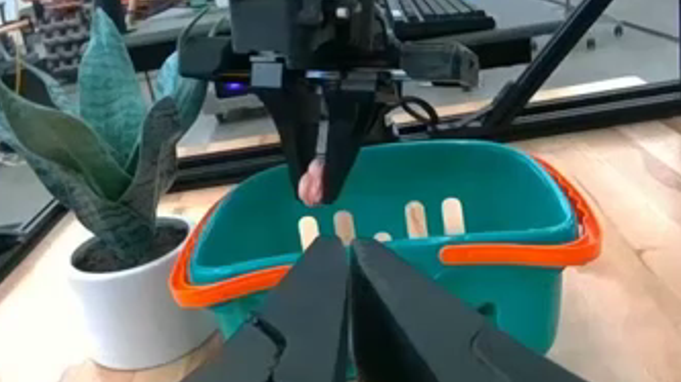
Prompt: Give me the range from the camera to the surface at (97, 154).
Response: 412 mm

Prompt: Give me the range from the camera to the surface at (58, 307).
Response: 536 mm

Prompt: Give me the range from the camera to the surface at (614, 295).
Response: 464 mm

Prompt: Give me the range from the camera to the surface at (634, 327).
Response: 430 mm

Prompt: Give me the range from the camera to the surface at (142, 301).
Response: 428 mm

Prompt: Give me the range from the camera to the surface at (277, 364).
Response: 65 mm

